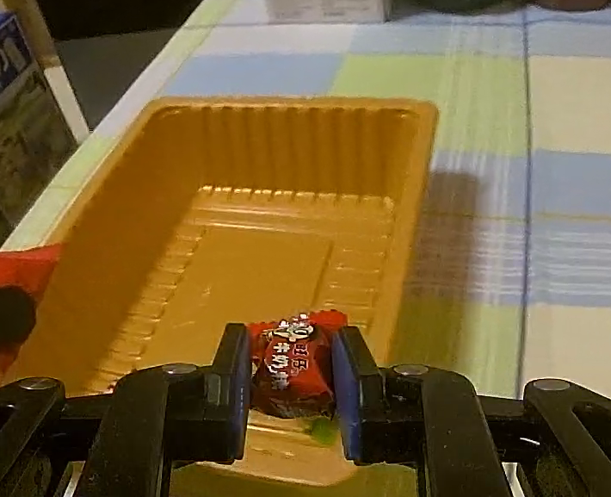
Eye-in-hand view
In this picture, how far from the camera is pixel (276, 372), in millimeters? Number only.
128
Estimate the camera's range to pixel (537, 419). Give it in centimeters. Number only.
8.3
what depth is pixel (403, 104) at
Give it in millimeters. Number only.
415
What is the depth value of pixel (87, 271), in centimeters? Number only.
38.2
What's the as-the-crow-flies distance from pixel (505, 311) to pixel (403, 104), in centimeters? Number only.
15.1
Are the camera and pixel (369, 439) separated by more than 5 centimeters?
Yes
